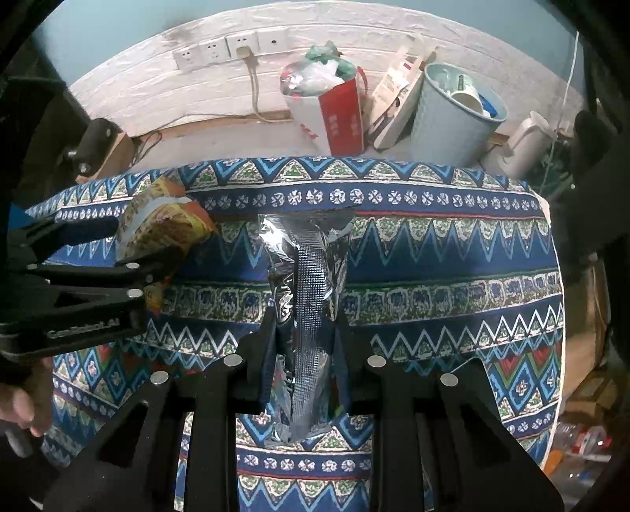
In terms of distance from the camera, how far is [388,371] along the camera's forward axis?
6.7cm

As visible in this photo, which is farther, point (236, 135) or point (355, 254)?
point (236, 135)

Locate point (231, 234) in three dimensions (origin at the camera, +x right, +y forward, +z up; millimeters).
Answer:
(-57, 183, 16)

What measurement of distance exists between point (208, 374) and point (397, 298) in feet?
0.462

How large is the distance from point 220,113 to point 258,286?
0.770 metres

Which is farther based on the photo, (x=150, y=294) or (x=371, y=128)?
(x=371, y=128)

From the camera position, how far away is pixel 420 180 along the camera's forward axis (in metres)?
0.170

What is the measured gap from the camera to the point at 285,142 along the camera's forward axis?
68.9 cm

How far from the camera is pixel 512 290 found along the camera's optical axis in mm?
146

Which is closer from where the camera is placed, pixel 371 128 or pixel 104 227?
pixel 104 227

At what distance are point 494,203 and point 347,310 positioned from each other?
16.0 cm

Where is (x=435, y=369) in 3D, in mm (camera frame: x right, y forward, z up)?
(96, 147, -85)

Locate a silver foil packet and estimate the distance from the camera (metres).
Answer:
(307, 268), 0.090 metres

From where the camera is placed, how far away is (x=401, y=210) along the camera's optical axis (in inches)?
6.67

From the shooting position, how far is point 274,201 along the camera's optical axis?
180mm

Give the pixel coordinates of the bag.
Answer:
(158,225)

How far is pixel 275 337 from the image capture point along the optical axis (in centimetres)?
9.5

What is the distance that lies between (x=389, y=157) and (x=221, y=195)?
0.612 meters

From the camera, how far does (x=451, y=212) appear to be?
0.545 feet
